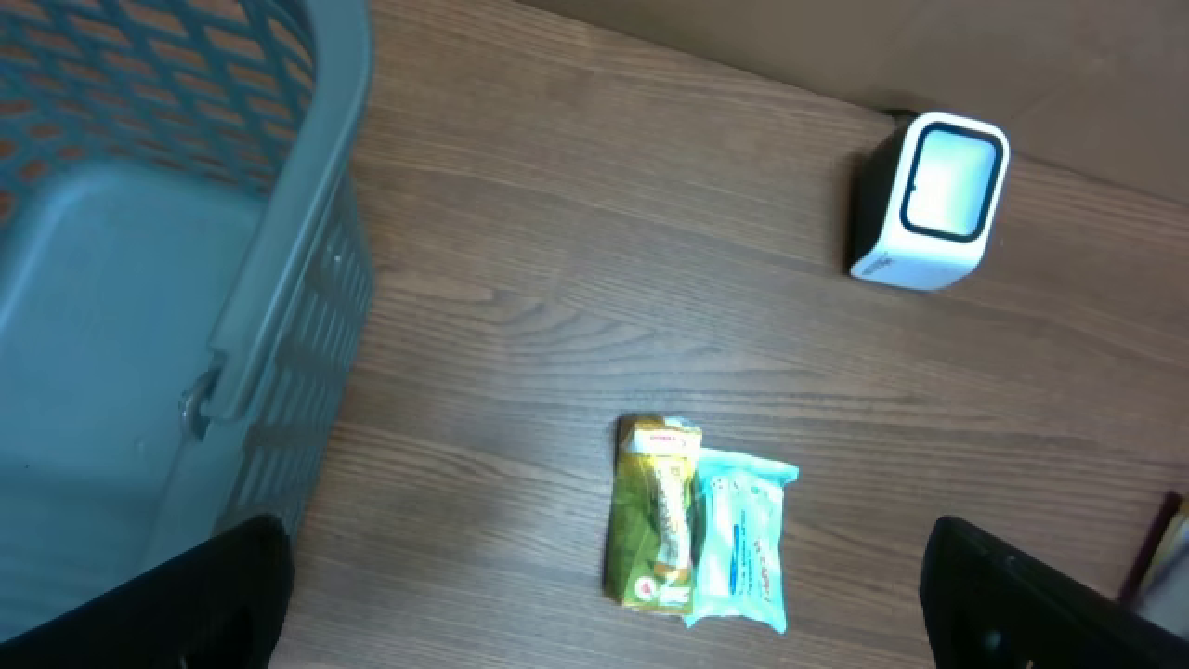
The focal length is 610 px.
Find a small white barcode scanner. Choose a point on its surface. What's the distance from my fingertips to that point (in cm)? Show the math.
Where the fingertips would meet: pixel (590, 549), depth ≈ 9.5 cm
Small white barcode scanner: pixel (931, 179), depth ≈ 46.2 cm
Forward = object depth - fingertip depth = 46.2 - 9.5 = 36.7 cm
Right of the fingertips ≈ 26.0 cm
Down from the fingertips ≈ -15.5 cm
Straight-line distance = √(forward² + right² + down²) = √(36.7² + 26.0² + (-15.5)²) = 47.6 cm
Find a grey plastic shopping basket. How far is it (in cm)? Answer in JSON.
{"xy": [188, 262], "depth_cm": 42.5}
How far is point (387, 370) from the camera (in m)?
0.450
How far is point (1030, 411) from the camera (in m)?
0.525
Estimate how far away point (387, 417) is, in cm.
44.5
